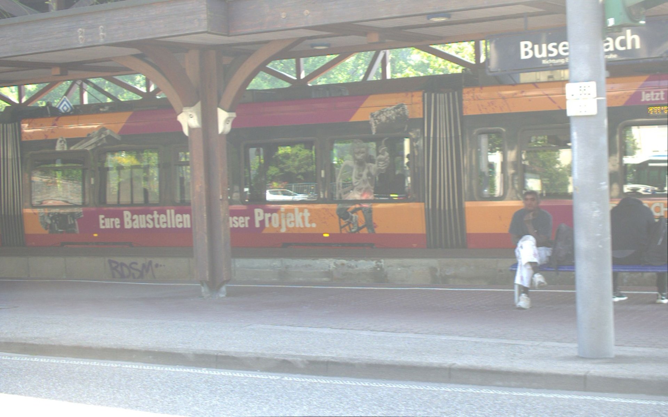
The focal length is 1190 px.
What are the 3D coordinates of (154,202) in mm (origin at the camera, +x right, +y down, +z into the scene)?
(-3878, -38, 26119)

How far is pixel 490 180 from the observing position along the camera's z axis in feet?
70.5

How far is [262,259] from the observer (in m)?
21.5

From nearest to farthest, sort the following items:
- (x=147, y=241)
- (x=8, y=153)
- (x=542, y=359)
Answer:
(x=542, y=359), (x=147, y=241), (x=8, y=153)

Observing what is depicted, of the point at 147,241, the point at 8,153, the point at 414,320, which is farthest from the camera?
the point at 8,153

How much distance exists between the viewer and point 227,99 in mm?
14756

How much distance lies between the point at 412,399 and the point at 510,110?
13.3m

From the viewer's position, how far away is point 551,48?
486 inches

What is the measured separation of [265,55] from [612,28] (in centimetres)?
658

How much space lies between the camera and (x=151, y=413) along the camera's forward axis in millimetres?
8104

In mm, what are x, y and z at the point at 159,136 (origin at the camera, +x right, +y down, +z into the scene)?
(-3656, -1426, 25300)

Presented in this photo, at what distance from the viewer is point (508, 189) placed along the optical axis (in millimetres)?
23650

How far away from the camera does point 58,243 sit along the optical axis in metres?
27.2

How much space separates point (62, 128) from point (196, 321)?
15.3 meters

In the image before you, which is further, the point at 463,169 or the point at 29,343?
the point at 463,169

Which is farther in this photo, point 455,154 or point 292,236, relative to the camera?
point 292,236

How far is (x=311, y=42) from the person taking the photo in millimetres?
14125

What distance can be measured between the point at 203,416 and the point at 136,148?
1824 cm

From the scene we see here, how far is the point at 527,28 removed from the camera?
43.8 ft

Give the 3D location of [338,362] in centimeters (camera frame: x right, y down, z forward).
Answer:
(5, 124, 939)

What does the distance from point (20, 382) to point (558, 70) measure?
6228 millimetres

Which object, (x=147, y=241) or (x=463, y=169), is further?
(x=147, y=241)

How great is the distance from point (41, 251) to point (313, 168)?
20.2 ft
